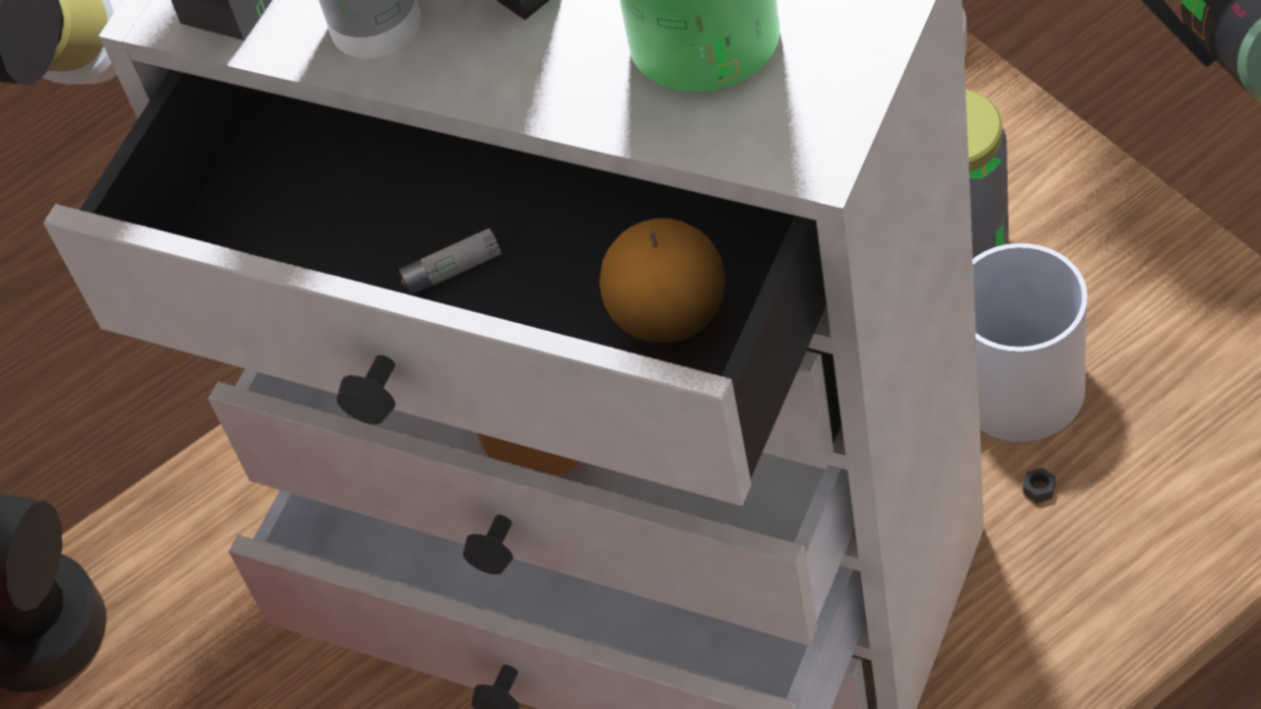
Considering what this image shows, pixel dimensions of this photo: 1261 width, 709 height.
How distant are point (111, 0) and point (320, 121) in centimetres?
31.7

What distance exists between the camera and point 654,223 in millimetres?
1149

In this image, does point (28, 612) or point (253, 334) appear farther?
point (28, 612)

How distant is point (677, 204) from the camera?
4.000 feet

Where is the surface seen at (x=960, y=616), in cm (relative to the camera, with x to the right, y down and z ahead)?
(21.1, 16.8, 155.6)

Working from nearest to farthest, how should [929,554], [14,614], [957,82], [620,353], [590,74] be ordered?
1. [620,353]
2. [590,74]
3. [957,82]
4. [929,554]
5. [14,614]

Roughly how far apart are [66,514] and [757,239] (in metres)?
1.654

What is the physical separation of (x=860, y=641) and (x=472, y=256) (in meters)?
0.374

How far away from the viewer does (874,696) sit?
1.506 metres

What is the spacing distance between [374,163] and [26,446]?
159.7 cm

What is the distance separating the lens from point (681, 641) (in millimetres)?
1436

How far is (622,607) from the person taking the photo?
4.773 ft

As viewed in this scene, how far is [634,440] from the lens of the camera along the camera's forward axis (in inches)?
43.41

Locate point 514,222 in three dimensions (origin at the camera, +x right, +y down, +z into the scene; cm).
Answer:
(-5.8, -6.7, 122.7)

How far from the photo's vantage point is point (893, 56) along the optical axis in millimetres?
1119

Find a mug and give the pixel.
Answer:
[1028, 315]

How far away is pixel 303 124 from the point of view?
1.286 metres
